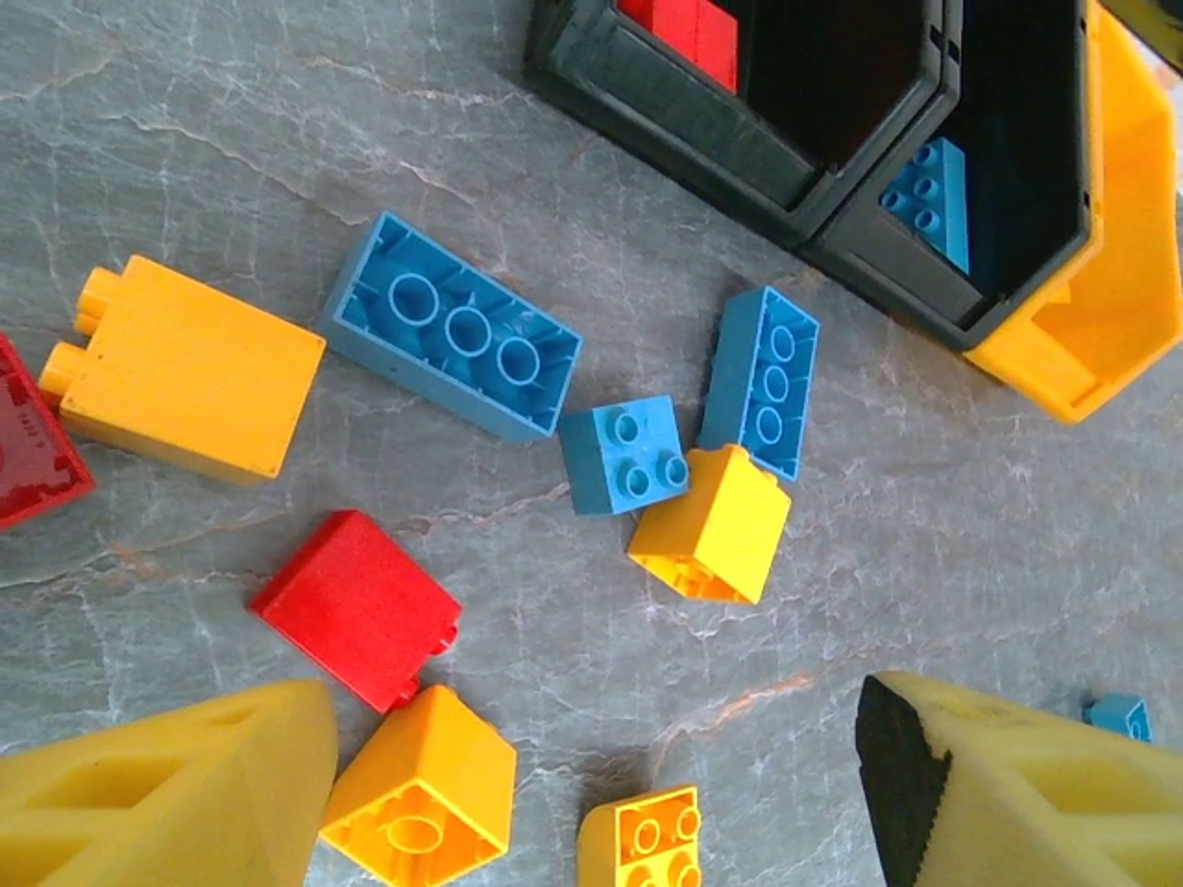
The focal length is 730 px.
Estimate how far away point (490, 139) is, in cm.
22.3
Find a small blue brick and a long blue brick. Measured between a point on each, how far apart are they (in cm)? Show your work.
Small blue brick: at (627, 453), depth ~ 21.7 cm
Long blue brick: at (453, 350), depth ~ 18.4 cm
Difference across the image ~ 5.3 cm
Depth difference = 21.7 - 18.4 = 3.3 cm
Distance = sqrt(difference across the image**2 + depth difference**2) = sqrt(5.3**2 + 3.3**2) = 6.2 cm
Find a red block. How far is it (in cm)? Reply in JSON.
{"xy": [355, 607], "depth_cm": 16.8}
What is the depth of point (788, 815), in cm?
27.1
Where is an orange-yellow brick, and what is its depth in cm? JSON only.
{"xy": [420, 797], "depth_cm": 16.7}
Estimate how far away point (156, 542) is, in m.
0.159
